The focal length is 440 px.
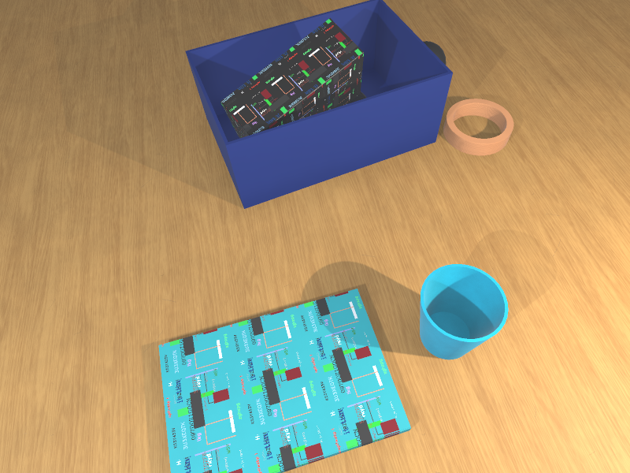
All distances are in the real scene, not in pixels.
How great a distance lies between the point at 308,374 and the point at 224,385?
8.8 centimetres

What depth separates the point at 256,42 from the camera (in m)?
0.64

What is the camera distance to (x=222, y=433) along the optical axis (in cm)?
43.7

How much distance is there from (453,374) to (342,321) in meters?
0.13

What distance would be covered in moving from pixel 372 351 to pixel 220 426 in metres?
0.17

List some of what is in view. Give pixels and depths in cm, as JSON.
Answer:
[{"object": "box", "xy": [298, 83], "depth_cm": 54.8}, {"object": "cup", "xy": [460, 310], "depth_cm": 49.4}]

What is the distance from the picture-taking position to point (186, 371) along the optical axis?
0.47 meters

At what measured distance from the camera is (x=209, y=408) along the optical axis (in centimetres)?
45.0

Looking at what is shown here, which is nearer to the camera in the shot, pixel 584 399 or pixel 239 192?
pixel 584 399

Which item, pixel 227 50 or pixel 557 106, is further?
pixel 557 106

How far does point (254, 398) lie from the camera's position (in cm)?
45.4

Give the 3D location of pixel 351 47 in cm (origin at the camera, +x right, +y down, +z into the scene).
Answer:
(4.6, -23.6, 55.4)

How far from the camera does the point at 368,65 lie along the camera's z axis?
752 mm

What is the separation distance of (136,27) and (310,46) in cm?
49.1

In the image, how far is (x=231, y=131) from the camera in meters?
0.69

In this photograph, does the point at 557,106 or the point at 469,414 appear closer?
the point at 469,414

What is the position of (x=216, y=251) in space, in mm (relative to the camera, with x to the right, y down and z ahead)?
(-126, 19, 571)

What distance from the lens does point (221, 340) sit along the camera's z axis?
19.29 inches
